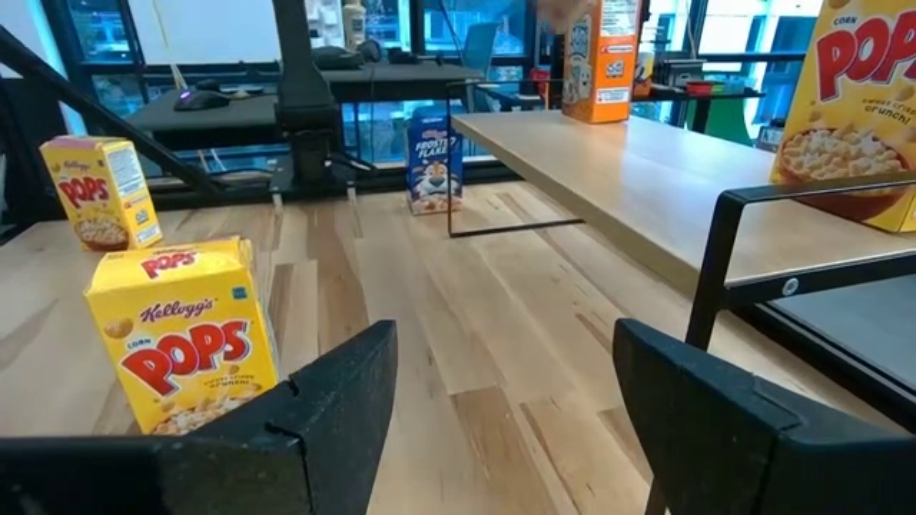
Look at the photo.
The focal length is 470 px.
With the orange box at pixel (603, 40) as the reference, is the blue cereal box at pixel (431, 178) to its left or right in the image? Left
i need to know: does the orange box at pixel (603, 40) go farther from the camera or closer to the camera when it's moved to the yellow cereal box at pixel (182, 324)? Closer
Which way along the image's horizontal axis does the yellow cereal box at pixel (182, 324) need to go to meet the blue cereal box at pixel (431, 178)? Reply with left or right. Right
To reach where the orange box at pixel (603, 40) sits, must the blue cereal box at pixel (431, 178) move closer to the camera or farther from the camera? Closer
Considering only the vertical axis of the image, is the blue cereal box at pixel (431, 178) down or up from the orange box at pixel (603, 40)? Down
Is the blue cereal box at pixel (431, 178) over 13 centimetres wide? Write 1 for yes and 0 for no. 0
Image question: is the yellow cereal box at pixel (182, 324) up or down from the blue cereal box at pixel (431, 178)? Down
